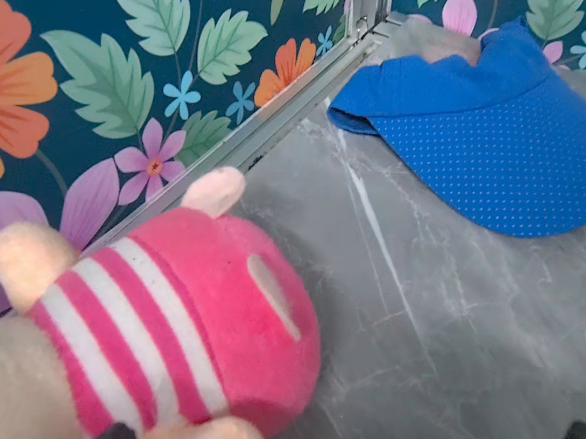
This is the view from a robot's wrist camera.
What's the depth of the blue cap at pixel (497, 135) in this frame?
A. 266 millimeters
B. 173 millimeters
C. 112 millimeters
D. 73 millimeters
A

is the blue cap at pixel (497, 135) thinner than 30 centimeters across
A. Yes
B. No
A

